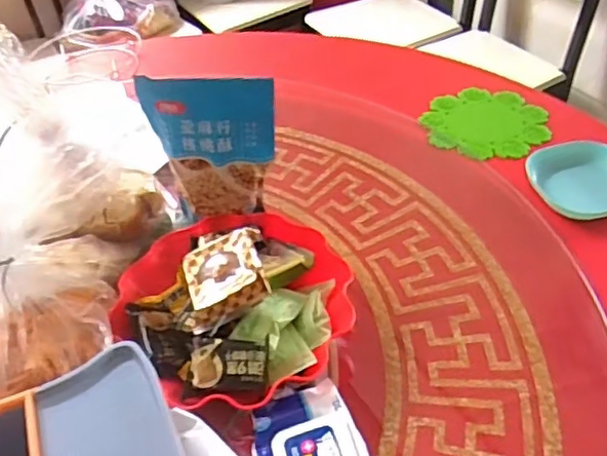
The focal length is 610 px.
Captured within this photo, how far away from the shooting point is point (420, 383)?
0.591 m

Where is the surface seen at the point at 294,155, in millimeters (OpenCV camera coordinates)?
(-12, -103, 865)

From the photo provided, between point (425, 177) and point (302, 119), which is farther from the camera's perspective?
point (302, 119)

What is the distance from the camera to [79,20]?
6.321ft

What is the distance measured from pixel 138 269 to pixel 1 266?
0.133 meters

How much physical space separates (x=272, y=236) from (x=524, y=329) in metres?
0.286

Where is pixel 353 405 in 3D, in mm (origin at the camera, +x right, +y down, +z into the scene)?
(52, 186, 638)

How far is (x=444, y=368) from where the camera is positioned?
60.2 centimetres

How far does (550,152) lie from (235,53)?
67.0 cm

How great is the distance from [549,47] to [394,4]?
591 millimetres

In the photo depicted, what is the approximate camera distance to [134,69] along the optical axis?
1111 mm

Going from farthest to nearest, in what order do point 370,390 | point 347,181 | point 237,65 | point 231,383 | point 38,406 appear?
point 237,65, point 347,181, point 370,390, point 231,383, point 38,406

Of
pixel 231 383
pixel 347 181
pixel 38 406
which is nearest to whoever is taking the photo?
pixel 38 406

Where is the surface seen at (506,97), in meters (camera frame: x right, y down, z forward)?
(0.310, -0.200, 0.929)

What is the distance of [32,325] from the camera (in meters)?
0.576

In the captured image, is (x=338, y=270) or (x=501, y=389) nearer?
(x=501, y=389)

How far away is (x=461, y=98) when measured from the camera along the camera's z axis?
0.930 m

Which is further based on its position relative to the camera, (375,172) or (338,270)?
(375,172)

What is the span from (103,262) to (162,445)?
30.3 centimetres

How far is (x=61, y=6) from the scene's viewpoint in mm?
2070

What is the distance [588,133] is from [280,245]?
0.470m

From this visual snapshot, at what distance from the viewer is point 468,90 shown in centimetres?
94.7

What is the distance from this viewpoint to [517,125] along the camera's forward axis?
860 mm
